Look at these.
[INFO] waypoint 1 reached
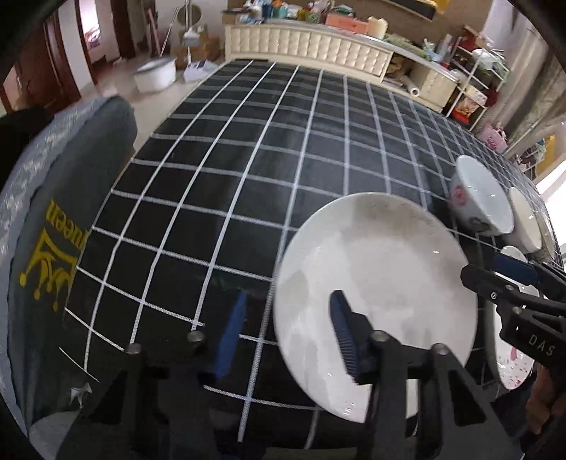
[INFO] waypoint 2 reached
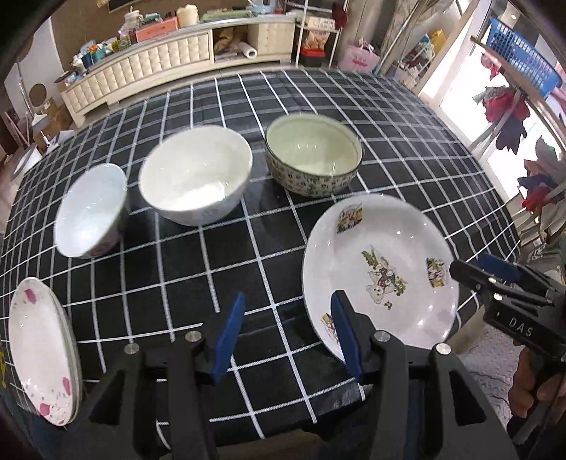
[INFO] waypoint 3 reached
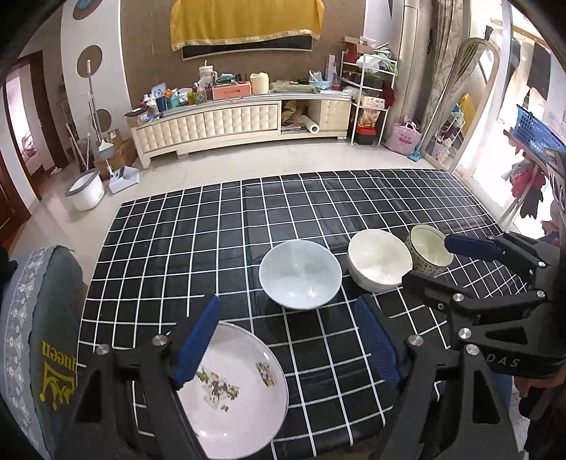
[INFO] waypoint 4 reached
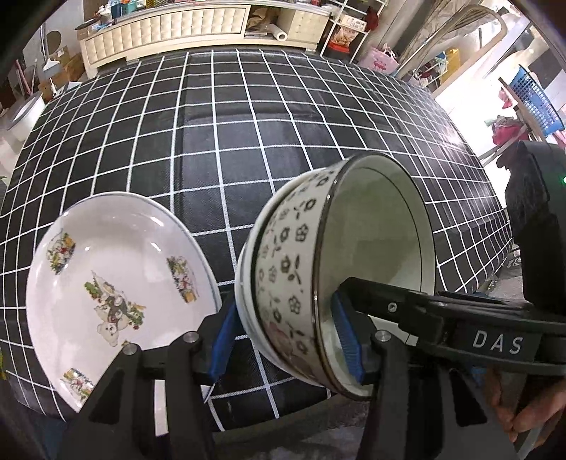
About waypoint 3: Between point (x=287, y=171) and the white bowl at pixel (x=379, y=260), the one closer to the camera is the white bowl at pixel (x=379, y=260).
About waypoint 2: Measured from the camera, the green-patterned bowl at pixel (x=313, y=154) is 0.24 m away.
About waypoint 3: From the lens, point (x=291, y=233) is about 0.40 m away.
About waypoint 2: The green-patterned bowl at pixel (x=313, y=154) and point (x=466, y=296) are 0.27 m apart.
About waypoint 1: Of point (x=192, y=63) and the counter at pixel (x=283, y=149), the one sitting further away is point (x=192, y=63).
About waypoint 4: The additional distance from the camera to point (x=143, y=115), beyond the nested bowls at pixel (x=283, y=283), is 0.12 m.
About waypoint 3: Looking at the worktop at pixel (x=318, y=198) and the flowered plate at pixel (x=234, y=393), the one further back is the worktop.
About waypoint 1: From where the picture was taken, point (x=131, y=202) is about 0.17 m away.
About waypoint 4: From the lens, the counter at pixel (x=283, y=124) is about 0.25 m away.
